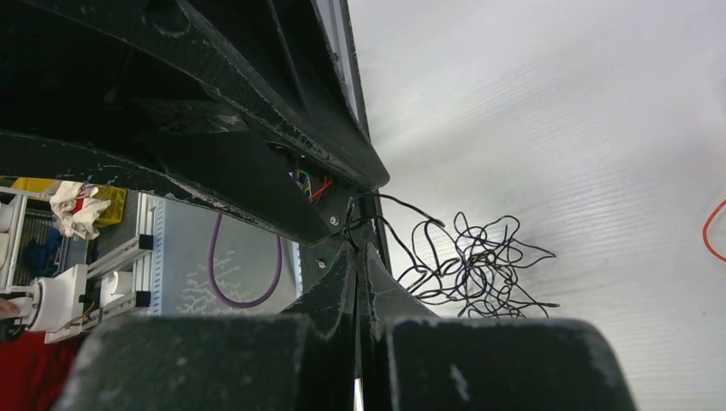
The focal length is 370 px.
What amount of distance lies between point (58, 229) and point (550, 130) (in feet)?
12.771

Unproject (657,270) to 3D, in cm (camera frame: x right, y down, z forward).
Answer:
(20.5, 4.4, 25.3)

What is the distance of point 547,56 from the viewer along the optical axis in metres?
0.327

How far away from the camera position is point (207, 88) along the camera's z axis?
0.099 m

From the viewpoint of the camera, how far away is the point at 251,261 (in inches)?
20.31

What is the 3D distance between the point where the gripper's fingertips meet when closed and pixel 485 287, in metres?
0.210

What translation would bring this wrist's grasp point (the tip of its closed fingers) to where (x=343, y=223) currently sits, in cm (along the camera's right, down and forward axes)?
(-1.8, 0.3, 27.3)

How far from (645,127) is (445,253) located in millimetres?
184

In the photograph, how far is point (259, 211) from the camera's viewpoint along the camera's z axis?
136mm

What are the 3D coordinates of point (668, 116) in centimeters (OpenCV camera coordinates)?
(22.3, -6.5, 26.6)

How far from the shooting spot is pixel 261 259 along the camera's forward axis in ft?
1.655

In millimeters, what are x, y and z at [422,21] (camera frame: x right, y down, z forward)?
(70, -211, 421)

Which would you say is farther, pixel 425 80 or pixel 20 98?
pixel 425 80

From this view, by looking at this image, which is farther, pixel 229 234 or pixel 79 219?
pixel 79 219

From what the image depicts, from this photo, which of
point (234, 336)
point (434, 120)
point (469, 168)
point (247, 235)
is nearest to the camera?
point (234, 336)

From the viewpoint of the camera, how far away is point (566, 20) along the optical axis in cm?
32.3

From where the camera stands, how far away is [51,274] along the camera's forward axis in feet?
9.684

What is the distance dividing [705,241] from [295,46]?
28.1cm

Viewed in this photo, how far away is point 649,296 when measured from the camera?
0.252 metres

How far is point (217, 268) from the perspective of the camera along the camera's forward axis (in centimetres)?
56.1

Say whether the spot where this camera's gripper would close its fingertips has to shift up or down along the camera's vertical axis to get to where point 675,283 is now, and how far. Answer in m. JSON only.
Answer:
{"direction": "down", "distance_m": 0.035}

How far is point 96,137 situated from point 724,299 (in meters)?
0.340

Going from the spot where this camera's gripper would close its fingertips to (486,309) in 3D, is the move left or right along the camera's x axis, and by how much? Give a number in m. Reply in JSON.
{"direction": "right", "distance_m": 0.109}

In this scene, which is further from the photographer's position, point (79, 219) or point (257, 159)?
point (79, 219)

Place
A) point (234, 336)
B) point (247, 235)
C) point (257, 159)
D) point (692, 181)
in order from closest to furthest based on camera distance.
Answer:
1. point (234, 336)
2. point (257, 159)
3. point (692, 181)
4. point (247, 235)

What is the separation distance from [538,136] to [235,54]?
291mm

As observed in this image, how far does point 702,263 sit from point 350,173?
26.0 centimetres
